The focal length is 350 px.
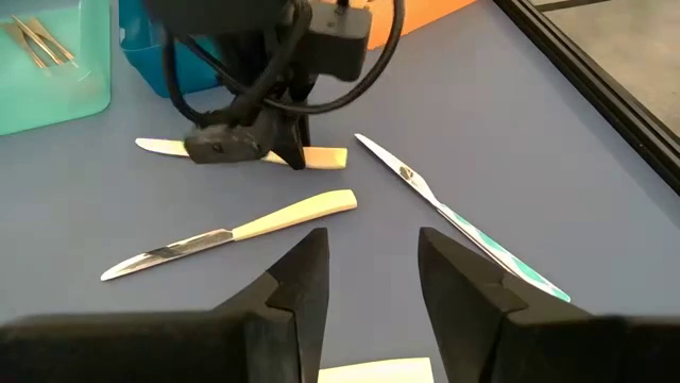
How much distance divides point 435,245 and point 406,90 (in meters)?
0.332

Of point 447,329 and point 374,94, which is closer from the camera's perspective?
point 447,329

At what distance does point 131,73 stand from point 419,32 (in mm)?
364

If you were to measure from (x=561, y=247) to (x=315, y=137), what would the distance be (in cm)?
24.5

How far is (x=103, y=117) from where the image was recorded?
1.229 ft

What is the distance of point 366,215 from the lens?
0.307 m

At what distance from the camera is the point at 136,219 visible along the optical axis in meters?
0.306

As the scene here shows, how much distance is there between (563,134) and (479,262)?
1.147ft

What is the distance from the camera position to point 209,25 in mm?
159

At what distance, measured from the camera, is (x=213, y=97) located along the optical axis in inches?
15.32

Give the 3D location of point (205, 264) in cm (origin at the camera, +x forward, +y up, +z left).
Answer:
(28.3, -5.9, 11.0)

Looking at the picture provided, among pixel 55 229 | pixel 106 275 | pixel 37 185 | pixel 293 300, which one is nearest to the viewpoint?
pixel 293 300

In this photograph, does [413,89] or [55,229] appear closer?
[55,229]

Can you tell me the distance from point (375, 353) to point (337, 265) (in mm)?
72

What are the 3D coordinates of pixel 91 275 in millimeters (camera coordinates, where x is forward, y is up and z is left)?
(279, -67, 202)

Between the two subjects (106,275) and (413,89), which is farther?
(413,89)

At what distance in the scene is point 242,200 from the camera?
0.316 metres

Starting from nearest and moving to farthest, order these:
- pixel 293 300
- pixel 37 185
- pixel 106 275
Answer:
pixel 293 300
pixel 106 275
pixel 37 185

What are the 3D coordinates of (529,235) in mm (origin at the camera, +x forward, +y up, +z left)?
(295, -37, -163)

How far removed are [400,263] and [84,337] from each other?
262mm

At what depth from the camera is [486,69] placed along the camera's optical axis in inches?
16.19

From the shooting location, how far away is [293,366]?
6.0 cm

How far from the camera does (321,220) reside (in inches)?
11.99
